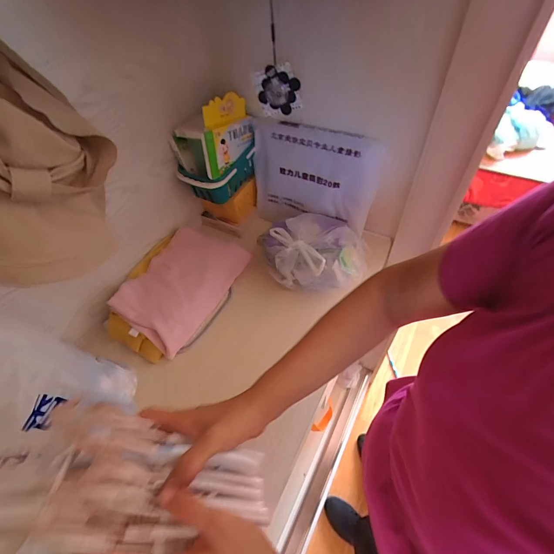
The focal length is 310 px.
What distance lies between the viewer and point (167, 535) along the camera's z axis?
279mm

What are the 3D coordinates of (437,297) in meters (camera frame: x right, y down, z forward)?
(0.180, 0.023, 0.349)

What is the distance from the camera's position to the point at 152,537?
0.909ft

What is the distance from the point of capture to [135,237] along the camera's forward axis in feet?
2.405

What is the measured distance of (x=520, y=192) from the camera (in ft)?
5.100

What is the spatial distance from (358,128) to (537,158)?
4.959 ft

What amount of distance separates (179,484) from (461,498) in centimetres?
23.7

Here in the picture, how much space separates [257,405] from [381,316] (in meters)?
0.181

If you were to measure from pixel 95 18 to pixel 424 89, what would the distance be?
648 millimetres

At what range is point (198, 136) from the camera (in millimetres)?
627

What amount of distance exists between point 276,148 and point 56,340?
0.561 meters

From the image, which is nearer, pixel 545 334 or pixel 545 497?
pixel 545 497

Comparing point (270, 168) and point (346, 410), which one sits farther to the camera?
point (346, 410)

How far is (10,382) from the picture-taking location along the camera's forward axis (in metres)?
0.406

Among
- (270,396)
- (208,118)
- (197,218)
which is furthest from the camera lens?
(197,218)

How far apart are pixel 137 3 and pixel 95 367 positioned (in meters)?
0.642

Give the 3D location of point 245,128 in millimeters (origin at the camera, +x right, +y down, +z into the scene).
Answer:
(-69, -331, 695)

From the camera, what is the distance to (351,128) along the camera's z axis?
1.982 ft

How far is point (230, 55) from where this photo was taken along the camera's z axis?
2.050 ft

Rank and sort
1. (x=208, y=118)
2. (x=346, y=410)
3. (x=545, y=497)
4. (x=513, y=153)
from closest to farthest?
(x=545, y=497) → (x=208, y=118) → (x=346, y=410) → (x=513, y=153)

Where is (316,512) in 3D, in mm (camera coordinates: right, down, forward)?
(144, 852, 1128)

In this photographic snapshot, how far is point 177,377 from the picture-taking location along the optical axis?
0.612m

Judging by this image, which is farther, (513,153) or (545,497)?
(513,153)
